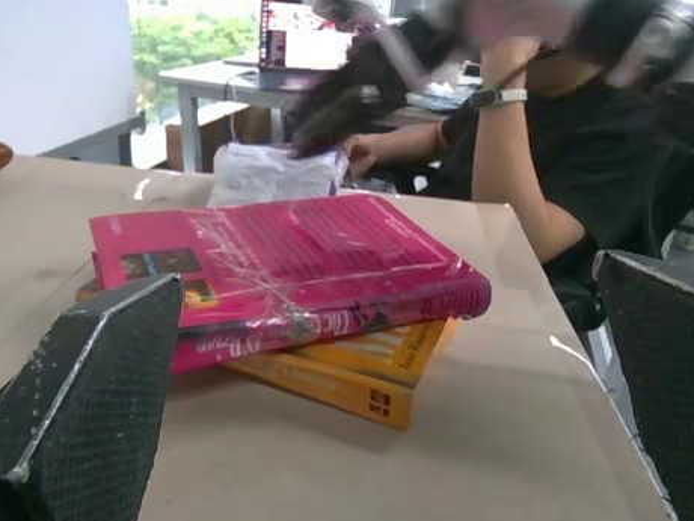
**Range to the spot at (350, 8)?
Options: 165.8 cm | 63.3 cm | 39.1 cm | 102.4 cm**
39.1 cm

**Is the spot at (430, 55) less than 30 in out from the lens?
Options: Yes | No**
Yes

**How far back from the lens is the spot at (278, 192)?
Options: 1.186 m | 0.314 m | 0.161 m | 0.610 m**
0.610 m

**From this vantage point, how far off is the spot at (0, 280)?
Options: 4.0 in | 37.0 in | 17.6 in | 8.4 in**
17.6 in

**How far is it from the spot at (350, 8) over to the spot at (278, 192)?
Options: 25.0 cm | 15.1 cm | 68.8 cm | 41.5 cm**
25.0 cm

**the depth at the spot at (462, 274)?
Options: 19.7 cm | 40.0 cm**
40.0 cm

